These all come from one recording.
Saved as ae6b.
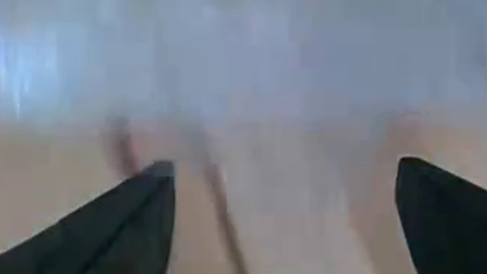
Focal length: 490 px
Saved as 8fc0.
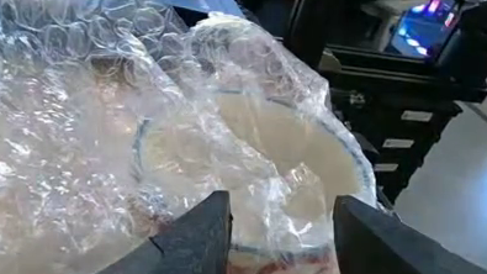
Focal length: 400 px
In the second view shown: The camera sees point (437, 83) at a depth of 0.40 m.
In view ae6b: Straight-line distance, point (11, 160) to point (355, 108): 0.15 m.
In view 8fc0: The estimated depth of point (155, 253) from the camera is 0.07 m.
